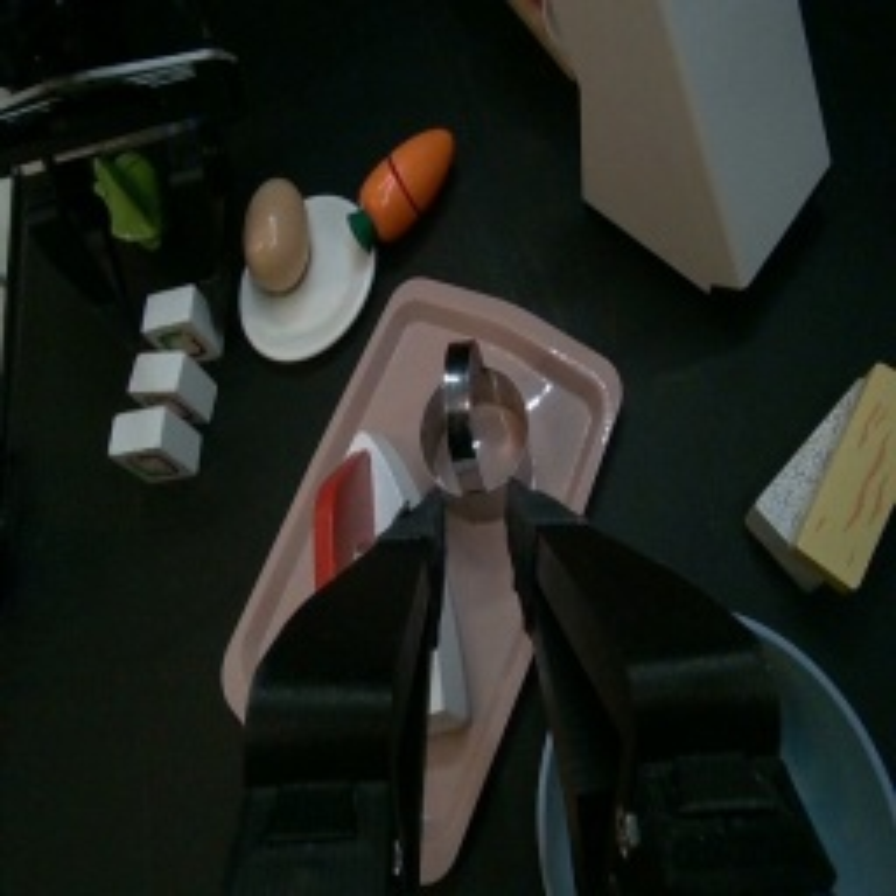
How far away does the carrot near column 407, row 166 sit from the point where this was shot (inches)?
Somewhere near 15.3 inches.
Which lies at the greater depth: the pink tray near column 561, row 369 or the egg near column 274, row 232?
The egg is the more distant one.
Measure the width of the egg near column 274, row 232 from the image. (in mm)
About 48 millimetres.
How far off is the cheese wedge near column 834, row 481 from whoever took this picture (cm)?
Estimated at 23.8 centimetres.
